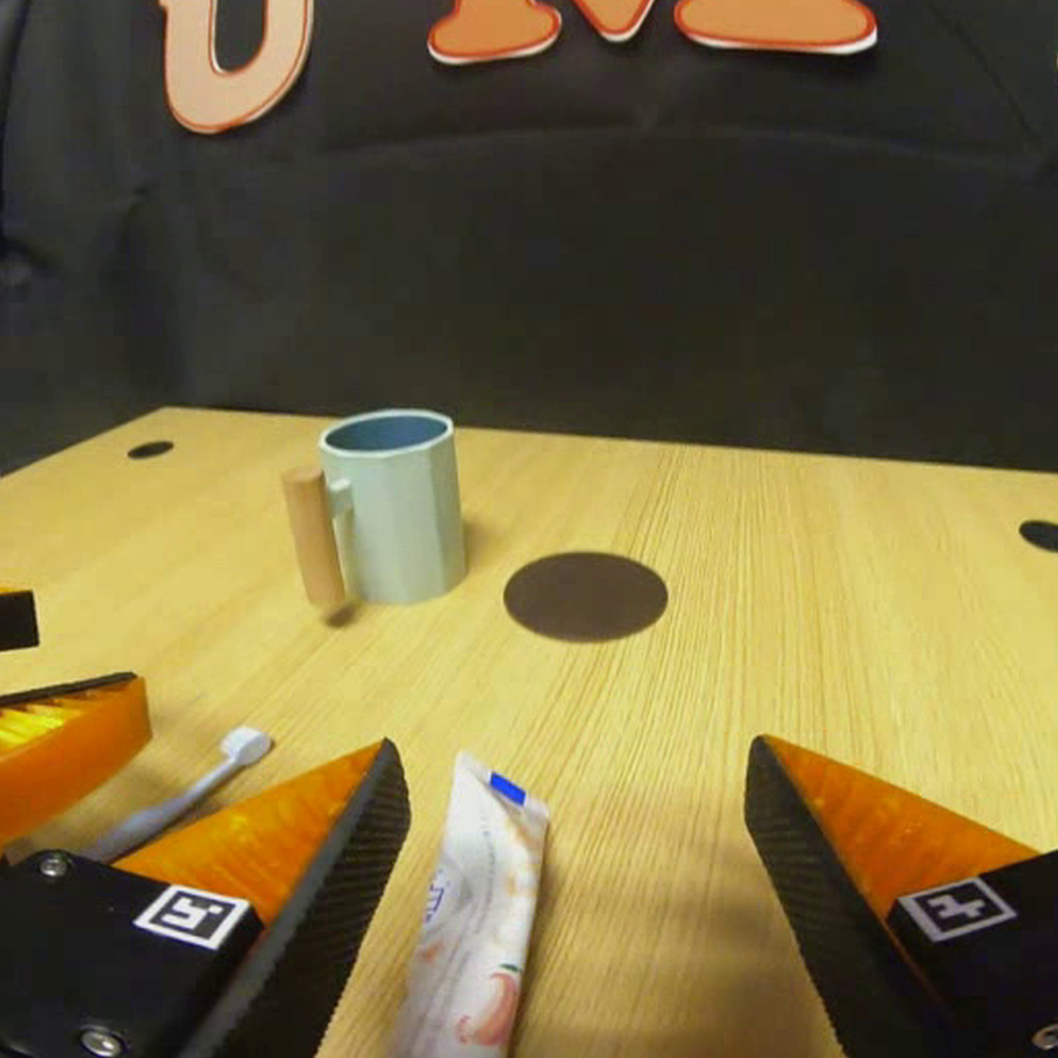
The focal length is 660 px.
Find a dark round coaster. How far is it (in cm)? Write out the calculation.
Location: (584, 597)
Edge pixels: (504, 597), (667, 597)
Span in the image = 667 − 504 = 163 px
Physical span ≈ 9.0 cm
Distance from the camera = focal length × physical span / span in the image = 660 × 9.0 / 163 = 36.4 cm
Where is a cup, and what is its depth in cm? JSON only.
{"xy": [394, 504], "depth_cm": 32.5}
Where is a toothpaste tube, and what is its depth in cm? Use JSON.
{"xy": [471, 943], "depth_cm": 14.5}
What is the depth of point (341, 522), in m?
0.33
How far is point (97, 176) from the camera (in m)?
0.60
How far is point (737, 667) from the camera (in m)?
0.29
